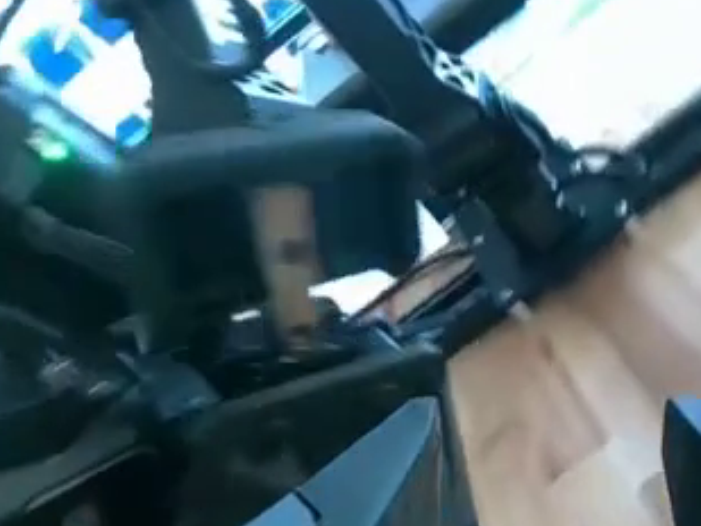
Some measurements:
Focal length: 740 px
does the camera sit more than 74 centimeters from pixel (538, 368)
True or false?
false
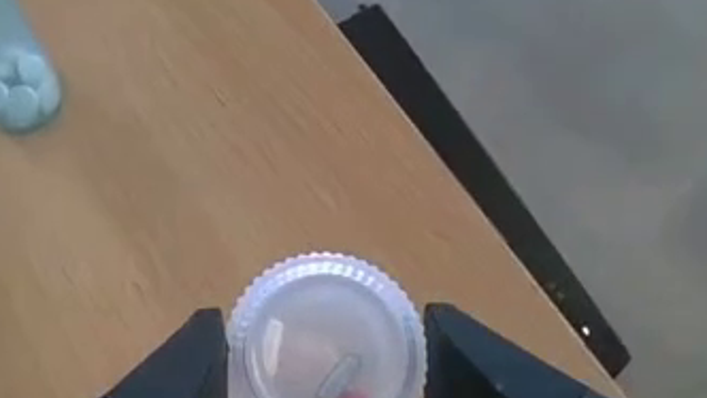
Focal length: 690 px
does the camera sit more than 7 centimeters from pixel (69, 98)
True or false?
true
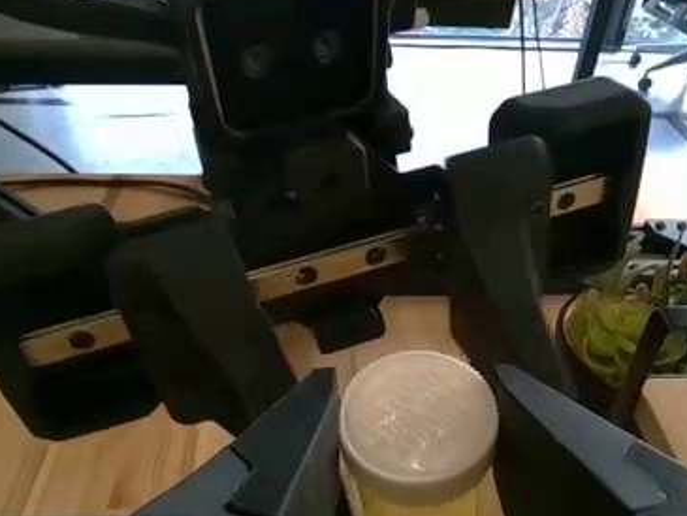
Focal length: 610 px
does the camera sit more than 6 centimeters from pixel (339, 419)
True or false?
true
